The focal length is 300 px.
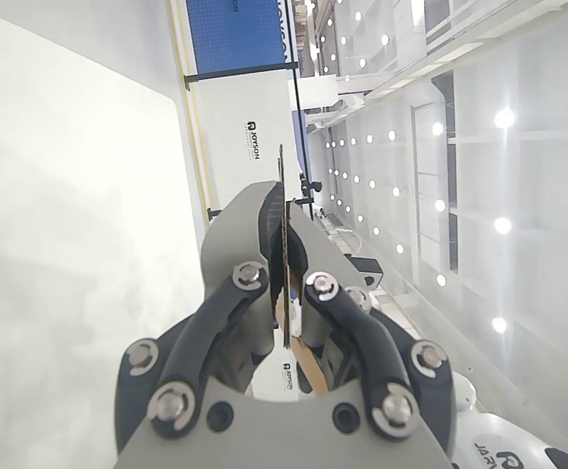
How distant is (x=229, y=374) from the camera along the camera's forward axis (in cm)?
8.4

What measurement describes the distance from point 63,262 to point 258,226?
291 millimetres

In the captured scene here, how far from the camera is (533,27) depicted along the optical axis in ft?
11.409

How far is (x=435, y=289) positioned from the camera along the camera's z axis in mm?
6144

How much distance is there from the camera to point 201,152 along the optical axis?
3.163 metres

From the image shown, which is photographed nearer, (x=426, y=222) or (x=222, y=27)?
(x=222, y=27)

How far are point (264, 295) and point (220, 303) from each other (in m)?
0.014

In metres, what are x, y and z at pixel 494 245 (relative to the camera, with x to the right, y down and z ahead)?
(3.453, 0.190, 4.742)

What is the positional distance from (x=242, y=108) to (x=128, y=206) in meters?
2.885

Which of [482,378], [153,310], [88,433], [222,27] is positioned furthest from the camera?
[482,378]

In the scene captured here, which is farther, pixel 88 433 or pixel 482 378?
pixel 482 378

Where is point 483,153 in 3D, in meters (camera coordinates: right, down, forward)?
(3.293, -1.320, 4.653)

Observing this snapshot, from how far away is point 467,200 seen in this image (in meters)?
5.128

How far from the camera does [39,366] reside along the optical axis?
260mm

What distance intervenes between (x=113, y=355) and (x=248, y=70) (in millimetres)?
3129

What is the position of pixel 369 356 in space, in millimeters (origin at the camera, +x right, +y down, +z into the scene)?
(20, 28, 71)

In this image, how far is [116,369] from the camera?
384mm

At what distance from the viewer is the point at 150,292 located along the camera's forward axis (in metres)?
0.501

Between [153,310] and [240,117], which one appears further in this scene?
[240,117]

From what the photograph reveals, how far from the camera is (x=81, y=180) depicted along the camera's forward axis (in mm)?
337

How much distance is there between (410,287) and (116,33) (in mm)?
6869

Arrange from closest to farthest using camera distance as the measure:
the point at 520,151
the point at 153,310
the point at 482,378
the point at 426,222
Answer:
the point at 153,310 → the point at 520,151 → the point at 482,378 → the point at 426,222

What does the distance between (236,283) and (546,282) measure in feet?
17.911
